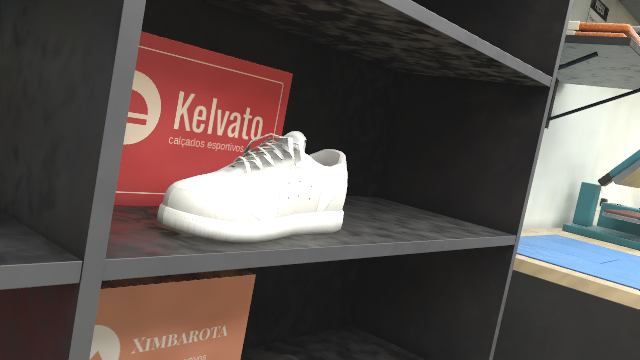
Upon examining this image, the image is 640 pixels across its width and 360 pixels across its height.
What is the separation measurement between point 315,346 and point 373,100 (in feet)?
1.702

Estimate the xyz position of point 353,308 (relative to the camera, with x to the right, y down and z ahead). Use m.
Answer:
(0.077, 0.294, 1.322)

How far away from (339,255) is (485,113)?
0.594 metres

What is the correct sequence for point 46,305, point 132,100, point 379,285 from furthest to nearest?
point 379,285, point 132,100, point 46,305

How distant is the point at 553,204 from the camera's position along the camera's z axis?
7.282 ft

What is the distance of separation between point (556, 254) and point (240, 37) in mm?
1068

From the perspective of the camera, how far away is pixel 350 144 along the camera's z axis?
1.191m

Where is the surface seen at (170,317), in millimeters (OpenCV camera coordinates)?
(-196, 180, 758)

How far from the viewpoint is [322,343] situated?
3.870 feet

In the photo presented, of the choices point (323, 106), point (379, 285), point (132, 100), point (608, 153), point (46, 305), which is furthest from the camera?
point (608, 153)

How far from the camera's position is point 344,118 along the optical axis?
1.159 m

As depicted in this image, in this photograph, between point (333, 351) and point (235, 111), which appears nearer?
point (235, 111)

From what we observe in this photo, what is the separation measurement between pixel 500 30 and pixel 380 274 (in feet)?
1.866

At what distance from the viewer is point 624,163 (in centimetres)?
205.6

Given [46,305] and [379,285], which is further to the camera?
[379,285]

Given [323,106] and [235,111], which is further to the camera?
[323,106]

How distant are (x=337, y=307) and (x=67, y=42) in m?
0.925

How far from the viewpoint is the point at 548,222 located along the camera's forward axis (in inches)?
87.35

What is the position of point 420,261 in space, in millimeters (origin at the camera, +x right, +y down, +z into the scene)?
(212, 172, 1221)

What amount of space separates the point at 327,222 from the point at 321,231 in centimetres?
1.4

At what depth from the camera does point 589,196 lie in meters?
2.268

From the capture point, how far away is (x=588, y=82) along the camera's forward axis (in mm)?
1921

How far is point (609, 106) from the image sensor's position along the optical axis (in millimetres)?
2501
